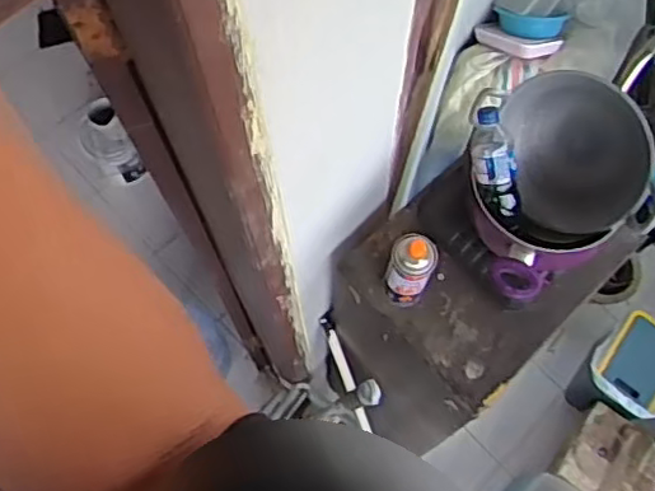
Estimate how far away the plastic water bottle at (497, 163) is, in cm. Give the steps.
Endpoints: (492, 105), (504, 221)
Physical size: about 18.3 cm
Apparent size = sqrt((504 - 492)^2 + (221 - 105)^2) = 117 px
Focal length: about 770 px
Depth = focal length * physical size / apparent size = 770 * 18.3 / 117 = 120.4 cm
